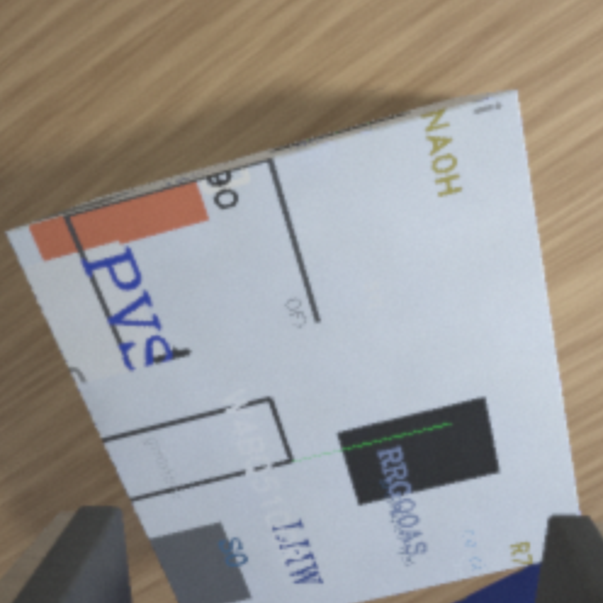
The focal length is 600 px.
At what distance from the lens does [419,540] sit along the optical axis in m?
0.21

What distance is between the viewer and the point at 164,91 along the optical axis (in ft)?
0.82

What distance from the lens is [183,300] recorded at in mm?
191

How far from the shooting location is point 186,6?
0.788 feet

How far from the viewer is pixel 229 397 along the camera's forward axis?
20.0 centimetres

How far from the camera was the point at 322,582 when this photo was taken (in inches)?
8.72

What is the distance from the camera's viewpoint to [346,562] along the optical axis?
0.716 ft

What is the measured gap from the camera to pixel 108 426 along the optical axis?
20.5 centimetres
